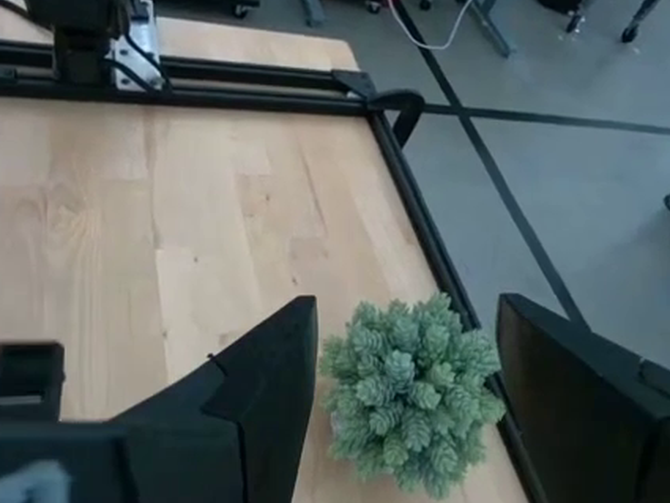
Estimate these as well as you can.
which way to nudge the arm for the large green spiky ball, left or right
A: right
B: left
A
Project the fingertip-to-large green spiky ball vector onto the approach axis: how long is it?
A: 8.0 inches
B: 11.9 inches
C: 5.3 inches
A
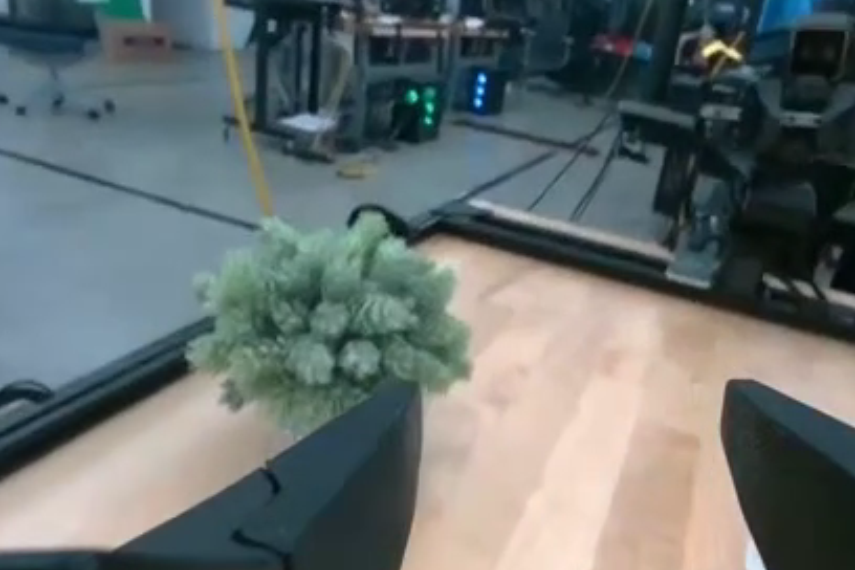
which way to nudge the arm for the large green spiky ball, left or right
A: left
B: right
A
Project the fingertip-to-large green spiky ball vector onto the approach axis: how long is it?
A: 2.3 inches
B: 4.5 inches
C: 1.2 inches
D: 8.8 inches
D
